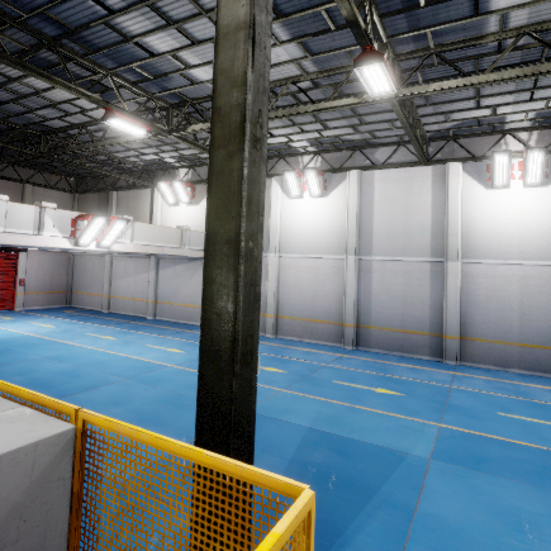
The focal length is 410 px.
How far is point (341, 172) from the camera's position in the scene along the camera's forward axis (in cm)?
1899

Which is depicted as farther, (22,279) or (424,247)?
(22,279)

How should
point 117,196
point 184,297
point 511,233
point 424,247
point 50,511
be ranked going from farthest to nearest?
point 117,196, point 184,297, point 424,247, point 511,233, point 50,511

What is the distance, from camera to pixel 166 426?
28.6 feet

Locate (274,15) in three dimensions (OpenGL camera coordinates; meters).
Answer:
(-0.04, 5.92, -8.79)

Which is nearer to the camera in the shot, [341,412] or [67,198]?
[341,412]

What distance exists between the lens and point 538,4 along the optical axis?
27.9 ft

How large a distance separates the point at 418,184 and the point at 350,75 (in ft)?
25.6

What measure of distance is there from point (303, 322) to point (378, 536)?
14051 millimetres

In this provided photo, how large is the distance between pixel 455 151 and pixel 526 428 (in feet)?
35.9

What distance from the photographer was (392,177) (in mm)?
18057

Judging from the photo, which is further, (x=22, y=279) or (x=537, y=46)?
(x=22, y=279)

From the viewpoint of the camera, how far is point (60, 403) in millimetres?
3363

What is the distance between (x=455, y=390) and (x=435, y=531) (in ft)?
25.8

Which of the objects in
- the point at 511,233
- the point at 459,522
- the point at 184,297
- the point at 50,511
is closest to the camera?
the point at 50,511

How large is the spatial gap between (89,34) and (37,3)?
1.42 m

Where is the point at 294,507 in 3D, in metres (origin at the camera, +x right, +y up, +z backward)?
(0.08, -1.19, -2.24)

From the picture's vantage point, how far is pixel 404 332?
17.9 m

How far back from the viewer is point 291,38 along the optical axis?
9.71 meters

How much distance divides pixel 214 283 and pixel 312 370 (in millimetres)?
11299

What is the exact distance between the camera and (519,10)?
8.82 meters

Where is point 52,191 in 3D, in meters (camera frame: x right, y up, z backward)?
(-15.15, 5.69, -25.62)

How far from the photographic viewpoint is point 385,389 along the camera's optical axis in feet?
42.1
